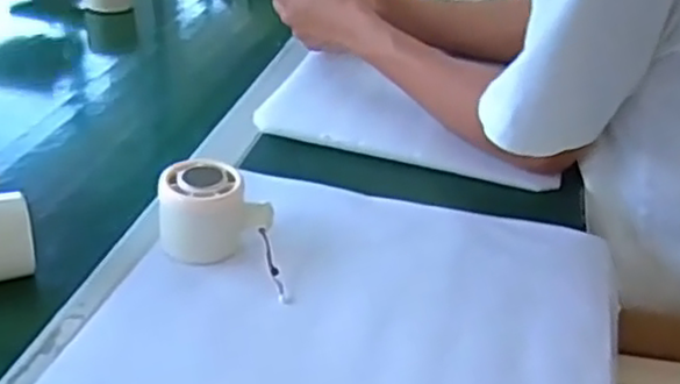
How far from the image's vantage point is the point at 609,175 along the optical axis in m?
0.700

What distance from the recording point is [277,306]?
21.00 inches

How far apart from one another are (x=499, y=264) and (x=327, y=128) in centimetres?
22.4

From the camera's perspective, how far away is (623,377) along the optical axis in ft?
2.174

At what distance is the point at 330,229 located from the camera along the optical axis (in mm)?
598

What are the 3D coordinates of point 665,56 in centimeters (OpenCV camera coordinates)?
(24.8, -10.3, 57.8)

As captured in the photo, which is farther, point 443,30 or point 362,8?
point 443,30

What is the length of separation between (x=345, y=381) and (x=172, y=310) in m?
0.123

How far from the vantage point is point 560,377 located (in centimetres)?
49.0

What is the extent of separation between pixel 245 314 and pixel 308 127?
246 millimetres

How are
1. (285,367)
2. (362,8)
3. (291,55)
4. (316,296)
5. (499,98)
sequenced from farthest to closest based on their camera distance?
(291,55) → (362,8) → (499,98) → (316,296) → (285,367)

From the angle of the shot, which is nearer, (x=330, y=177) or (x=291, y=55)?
(x=330, y=177)

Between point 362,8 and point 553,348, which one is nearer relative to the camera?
point 553,348

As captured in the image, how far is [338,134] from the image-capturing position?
2.361ft

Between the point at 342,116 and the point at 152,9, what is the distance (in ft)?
2.887

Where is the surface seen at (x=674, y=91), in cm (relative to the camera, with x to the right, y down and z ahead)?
(26.8, -8.0, 60.7)

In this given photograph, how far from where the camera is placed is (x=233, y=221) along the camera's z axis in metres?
0.571

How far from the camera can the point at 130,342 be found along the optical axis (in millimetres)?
501

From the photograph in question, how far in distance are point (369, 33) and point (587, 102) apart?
0.256 meters

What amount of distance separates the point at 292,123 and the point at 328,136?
0.036 meters

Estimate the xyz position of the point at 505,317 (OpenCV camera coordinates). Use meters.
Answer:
(0.112, 0.085, 0.535)

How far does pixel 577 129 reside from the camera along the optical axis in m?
0.633

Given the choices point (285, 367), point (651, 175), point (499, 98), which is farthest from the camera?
point (651, 175)
